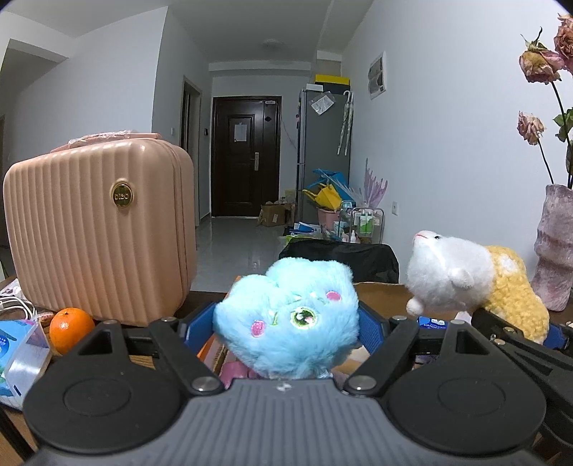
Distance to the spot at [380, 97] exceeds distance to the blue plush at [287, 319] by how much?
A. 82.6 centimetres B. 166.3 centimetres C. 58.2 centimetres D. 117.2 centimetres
B
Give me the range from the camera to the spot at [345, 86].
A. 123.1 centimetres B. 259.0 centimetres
B
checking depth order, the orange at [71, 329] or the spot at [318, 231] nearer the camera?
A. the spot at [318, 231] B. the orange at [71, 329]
B
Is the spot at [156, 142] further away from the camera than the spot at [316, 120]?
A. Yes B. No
B
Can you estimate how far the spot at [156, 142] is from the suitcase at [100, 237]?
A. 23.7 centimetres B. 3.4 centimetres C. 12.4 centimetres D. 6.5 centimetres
C
